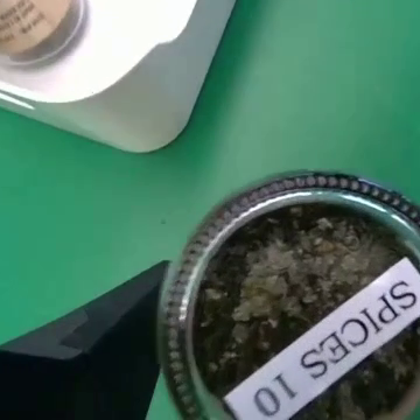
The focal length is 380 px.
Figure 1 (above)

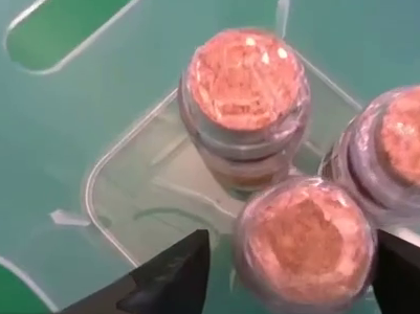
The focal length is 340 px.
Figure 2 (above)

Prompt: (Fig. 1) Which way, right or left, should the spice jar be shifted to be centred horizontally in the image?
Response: left

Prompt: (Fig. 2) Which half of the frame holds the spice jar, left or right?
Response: right

